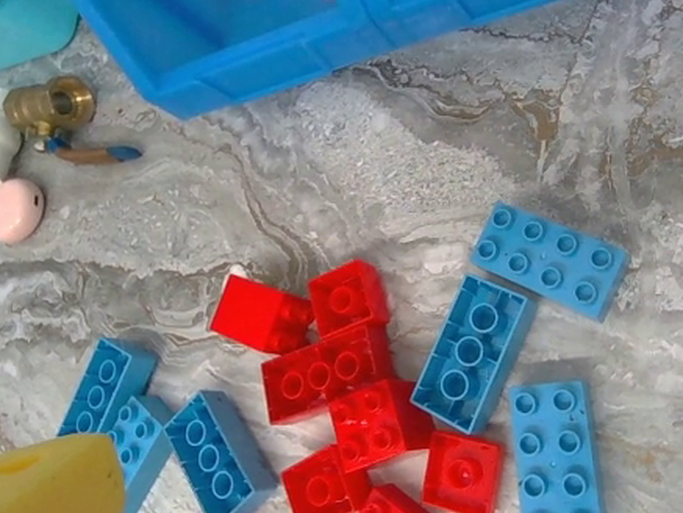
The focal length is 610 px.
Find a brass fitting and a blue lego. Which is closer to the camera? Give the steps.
Brass fitting: at (55, 107), depth ≈ 43.9 cm
Blue lego: at (468, 366), depth ≈ 27.1 cm
Comparison: 27.1 < 43.9
Answer: blue lego
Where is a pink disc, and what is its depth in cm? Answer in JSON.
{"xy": [13, 213], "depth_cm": 44.4}
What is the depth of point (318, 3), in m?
0.394
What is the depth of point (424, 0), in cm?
29.5
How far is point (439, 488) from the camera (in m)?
0.272
